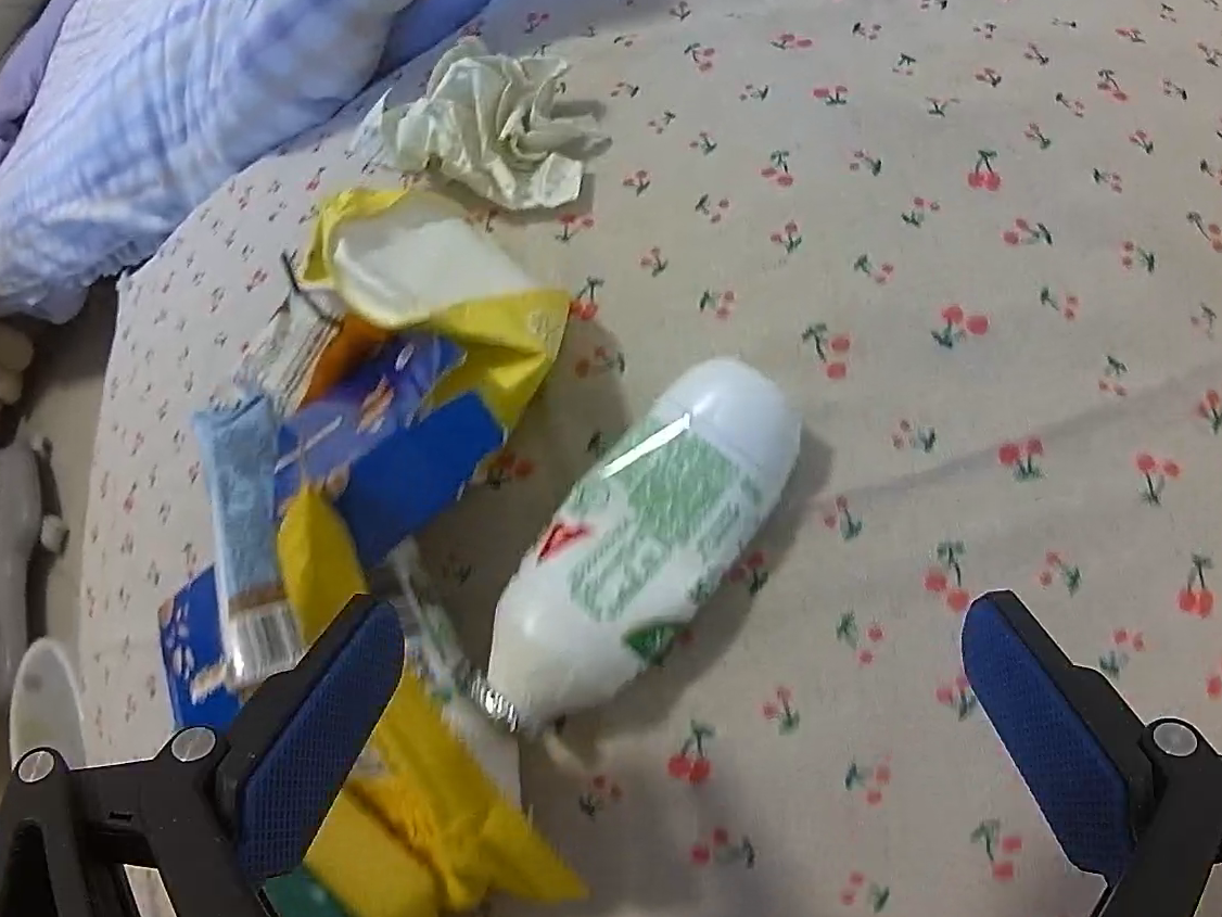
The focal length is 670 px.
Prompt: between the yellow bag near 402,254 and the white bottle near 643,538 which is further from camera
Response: yellow bag

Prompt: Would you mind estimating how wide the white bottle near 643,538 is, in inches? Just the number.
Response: 1.8

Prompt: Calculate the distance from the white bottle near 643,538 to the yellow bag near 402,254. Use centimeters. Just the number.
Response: 12.0

